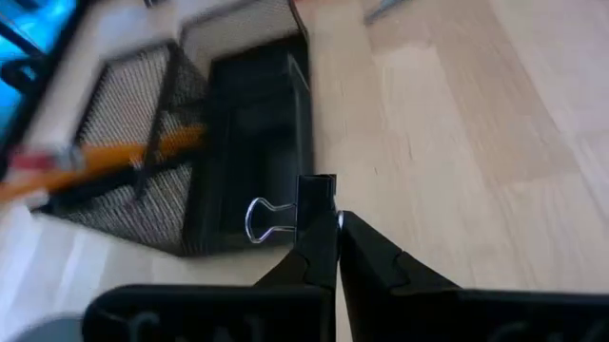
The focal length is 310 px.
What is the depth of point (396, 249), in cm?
7.5
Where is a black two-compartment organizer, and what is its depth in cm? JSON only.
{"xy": [221, 81], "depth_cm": 29.8}
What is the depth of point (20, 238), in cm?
29.6
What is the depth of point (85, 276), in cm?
24.8
